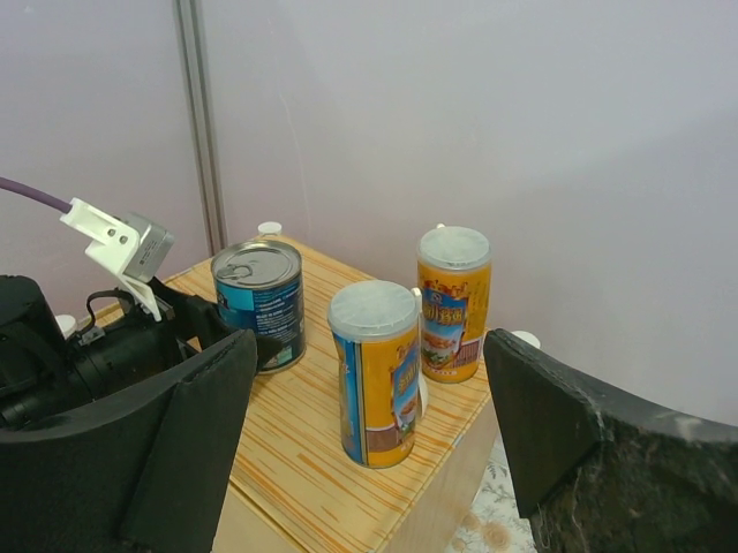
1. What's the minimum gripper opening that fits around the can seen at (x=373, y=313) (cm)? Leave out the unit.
6.2
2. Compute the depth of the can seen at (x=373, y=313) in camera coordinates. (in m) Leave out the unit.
0.315
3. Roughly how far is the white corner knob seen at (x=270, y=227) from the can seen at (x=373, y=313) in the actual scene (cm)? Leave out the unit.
40.9
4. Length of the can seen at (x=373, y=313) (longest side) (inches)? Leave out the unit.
6.0
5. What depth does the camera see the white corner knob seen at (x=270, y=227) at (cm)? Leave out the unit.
68.0
